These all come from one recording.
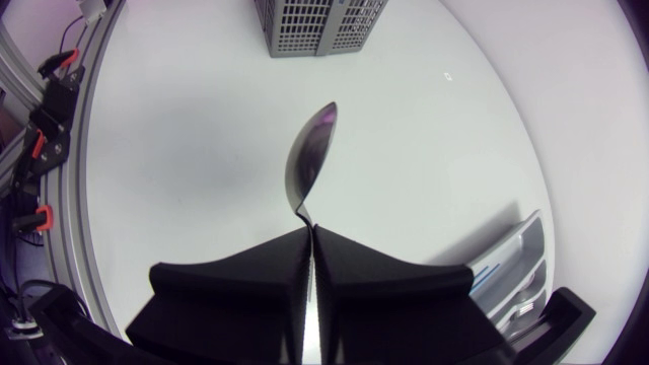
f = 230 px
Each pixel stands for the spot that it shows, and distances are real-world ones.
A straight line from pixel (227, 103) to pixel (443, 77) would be 374 millimeters long.
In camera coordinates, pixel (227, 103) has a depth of 256 millimeters.
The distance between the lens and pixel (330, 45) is 276 millimeters.
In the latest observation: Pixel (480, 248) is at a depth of 271 millimeters.
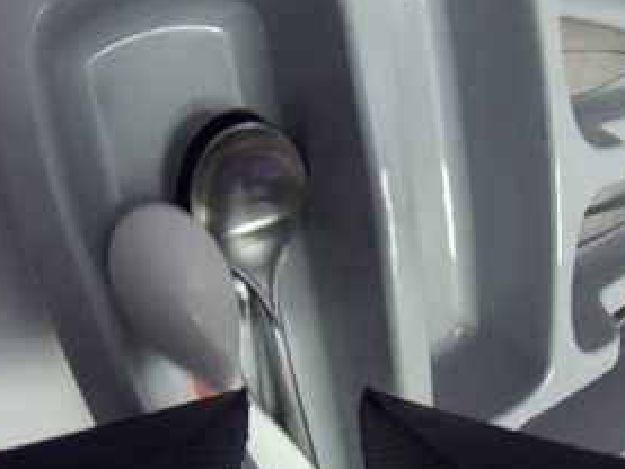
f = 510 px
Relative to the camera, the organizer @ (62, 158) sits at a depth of 86 millimeters.
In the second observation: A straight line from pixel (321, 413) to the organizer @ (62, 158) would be 101 millimeters long.
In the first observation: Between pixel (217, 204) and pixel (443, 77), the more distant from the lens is pixel (443, 77).
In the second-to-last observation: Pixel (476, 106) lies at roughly 361 millimeters from the camera.
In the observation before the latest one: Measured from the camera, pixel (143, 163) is 214 millimeters away.
